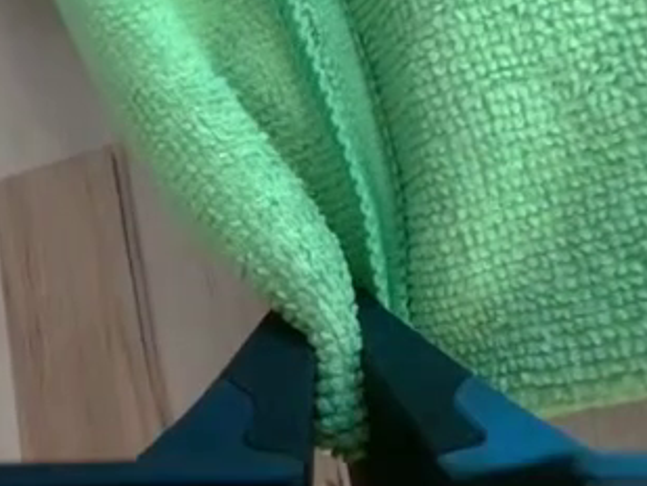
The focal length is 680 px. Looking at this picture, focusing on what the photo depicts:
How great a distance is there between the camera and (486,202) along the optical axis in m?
0.10

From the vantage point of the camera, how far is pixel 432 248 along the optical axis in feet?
0.35

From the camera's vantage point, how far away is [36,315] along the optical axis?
0.14 m

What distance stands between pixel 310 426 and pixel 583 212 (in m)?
0.06

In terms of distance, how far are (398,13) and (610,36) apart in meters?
0.03

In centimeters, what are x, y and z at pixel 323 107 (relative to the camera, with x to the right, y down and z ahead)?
(0.0, -2.2, 11.1)

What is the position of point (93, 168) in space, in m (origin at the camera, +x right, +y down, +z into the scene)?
(-0.048, -0.015, 0.136)

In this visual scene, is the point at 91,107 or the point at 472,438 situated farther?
the point at 91,107

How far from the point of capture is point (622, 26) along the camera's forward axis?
0.10 meters

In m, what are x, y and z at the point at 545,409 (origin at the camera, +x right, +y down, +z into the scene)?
(0.031, 0.024, 0.101)

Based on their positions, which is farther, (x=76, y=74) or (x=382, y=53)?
(x=76, y=74)

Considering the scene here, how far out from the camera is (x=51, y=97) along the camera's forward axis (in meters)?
0.14

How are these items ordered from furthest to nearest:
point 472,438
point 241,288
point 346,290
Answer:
point 241,288, point 346,290, point 472,438

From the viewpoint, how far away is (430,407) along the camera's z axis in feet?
0.23

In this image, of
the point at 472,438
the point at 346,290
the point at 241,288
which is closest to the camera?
the point at 472,438

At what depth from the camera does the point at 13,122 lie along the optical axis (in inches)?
5.71

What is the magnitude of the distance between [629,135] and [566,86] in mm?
11

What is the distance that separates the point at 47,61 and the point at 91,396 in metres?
0.07

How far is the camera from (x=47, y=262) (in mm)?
141

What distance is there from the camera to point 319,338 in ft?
0.29

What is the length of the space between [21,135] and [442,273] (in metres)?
0.10

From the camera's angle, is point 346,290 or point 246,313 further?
point 246,313

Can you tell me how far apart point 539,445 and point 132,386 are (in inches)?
3.54
